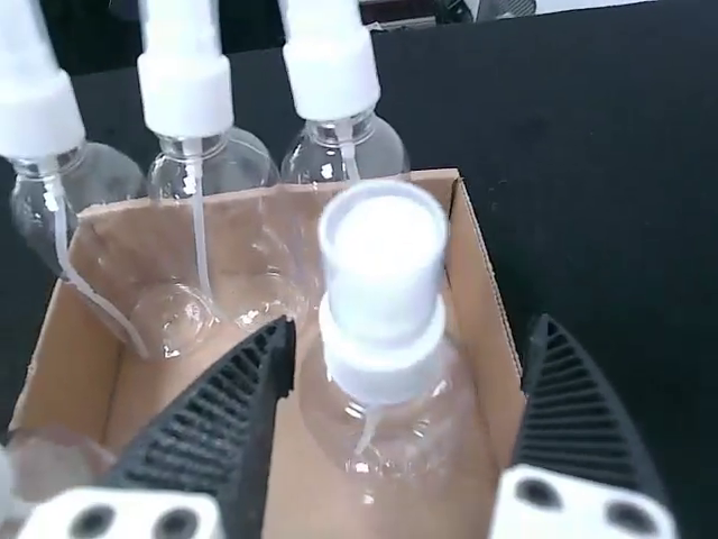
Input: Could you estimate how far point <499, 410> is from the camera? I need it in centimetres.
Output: 18.1 centimeters
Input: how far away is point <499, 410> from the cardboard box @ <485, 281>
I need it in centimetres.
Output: 4.6 centimeters
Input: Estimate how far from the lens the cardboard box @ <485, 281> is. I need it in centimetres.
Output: 19.1 centimeters
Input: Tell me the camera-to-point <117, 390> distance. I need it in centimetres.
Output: 21.3 centimeters
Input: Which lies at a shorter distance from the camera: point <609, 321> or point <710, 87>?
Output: point <609, 321>
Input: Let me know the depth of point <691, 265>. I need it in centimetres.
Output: 23.9 centimeters
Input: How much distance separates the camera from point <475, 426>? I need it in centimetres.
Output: 19.6 centimeters
